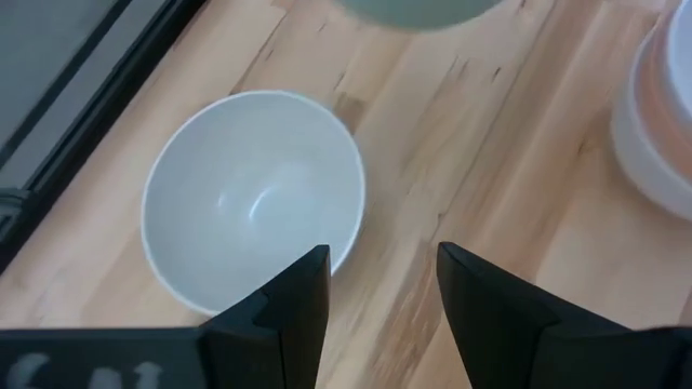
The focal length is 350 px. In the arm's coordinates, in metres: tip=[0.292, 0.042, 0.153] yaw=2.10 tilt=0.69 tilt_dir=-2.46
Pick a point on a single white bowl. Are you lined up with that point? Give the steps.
Single white bowl: at (254, 205)
Going straight down, the gripper lands at: (391, 293)
Error right in the image ≈ -0.107 m
Error up in the image ≈ 0.070 m
Image right, in the arm's axes = (cos(yaw), sin(yaw)) = (cos(2.10), sin(2.10)) = (-0.505, 0.863)
Image up, in the arm's axes = (-sin(yaw), cos(yaw)) = (-0.863, -0.505)
Move = error right × image right + error up × image up = -0.107 × (-0.505, 0.863) + 0.070 × (-0.863, -0.505) = (-0.006, -0.128) m
New position = tip + move = (0.292, 0.042) + (-0.006, -0.128) = (0.286, -0.086) m
Length of the move = √((-0.006)² + (-0.128)²) = 0.128 m
Lined up (within 0.02 m)? 0.128 ≥ 0.02, so no
